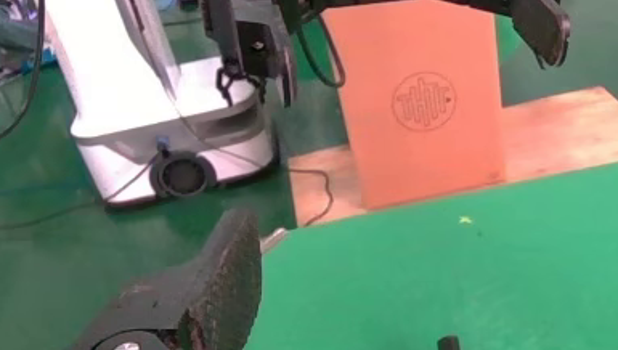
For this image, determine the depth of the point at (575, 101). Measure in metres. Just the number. 1.78
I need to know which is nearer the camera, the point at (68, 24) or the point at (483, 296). point at (483, 296)
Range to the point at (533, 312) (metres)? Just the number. 0.64
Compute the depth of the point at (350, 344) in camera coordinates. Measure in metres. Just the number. 0.66
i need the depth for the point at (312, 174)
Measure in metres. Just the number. 1.94
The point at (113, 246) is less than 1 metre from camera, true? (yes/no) No
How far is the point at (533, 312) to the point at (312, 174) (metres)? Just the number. 1.32
